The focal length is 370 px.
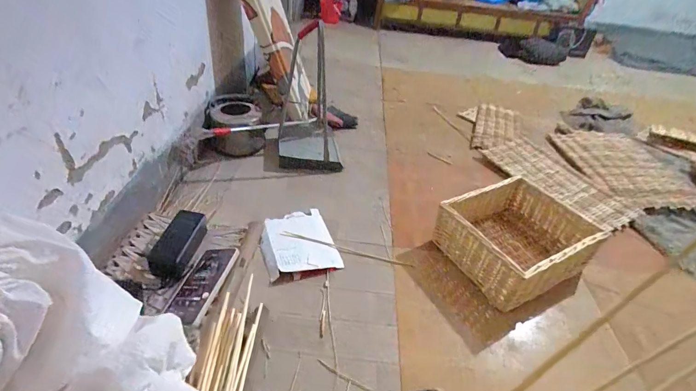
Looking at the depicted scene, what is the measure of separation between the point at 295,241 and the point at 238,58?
3.726 ft

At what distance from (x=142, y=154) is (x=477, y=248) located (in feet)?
3.39

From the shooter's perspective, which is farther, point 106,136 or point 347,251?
point 347,251

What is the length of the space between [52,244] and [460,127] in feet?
7.61

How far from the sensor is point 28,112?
66.7cm

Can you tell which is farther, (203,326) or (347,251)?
(347,251)

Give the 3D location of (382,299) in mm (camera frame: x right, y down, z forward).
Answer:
(99, 301, 1058)

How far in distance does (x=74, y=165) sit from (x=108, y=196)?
0.560ft

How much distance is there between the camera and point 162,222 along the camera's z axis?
75.2cm

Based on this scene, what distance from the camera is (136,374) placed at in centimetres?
27.5

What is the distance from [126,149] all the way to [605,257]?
67.47 inches

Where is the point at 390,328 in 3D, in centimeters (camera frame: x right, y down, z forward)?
(11.4, 35.6, 97.9)

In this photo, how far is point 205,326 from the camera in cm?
57.5

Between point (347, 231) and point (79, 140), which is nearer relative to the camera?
point (79, 140)

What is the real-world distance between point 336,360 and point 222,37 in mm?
1541

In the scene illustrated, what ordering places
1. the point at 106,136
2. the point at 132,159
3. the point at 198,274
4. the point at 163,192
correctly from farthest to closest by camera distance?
the point at 163,192, the point at 132,159, the point at 106,136, the point at 198,274

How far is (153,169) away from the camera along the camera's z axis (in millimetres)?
1164

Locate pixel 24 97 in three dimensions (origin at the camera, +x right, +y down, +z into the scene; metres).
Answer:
(-0.582, -0.177, 0.658)

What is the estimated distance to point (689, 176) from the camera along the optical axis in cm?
186.3

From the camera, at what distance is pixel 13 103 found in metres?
0.64

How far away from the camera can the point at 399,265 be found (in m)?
1.18

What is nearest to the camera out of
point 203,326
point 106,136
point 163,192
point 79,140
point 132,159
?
point 203,326

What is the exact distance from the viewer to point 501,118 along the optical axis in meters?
2.48
